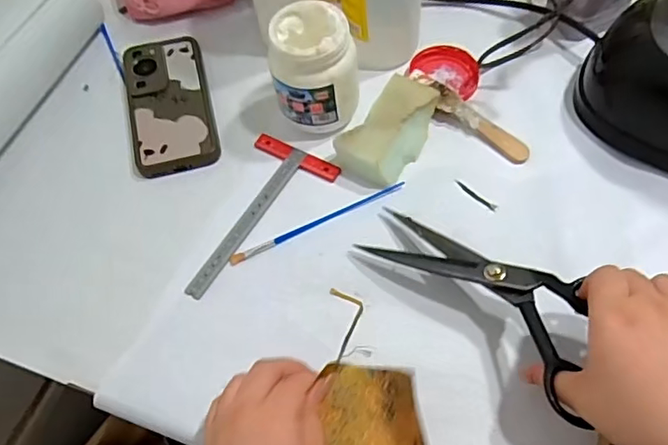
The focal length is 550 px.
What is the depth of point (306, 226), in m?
0.481
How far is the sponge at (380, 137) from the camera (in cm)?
50.6
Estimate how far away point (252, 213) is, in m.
0.484
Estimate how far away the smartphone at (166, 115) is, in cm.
54.0
